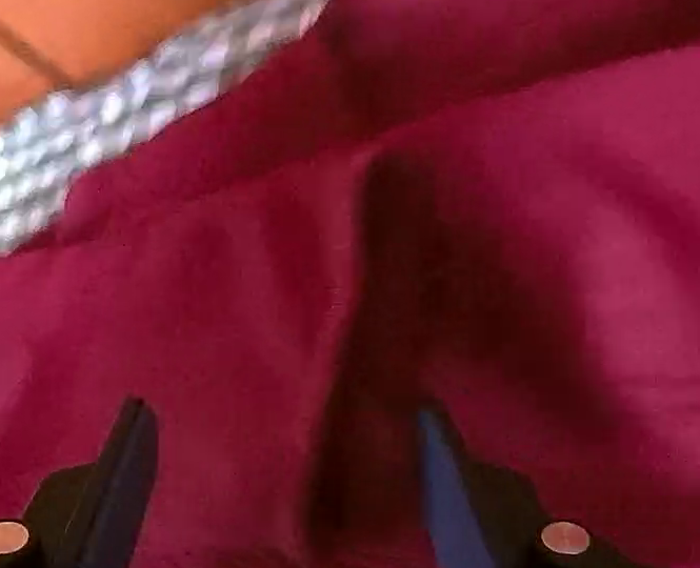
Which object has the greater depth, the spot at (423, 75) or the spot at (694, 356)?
the spot at (423, 75)

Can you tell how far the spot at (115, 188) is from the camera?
approx. 26 cm

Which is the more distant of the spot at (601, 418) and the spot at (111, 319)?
the spot at (111, 319)

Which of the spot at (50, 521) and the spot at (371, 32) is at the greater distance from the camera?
the spot at (371, 32)

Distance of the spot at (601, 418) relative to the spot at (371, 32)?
approx. 15 cm

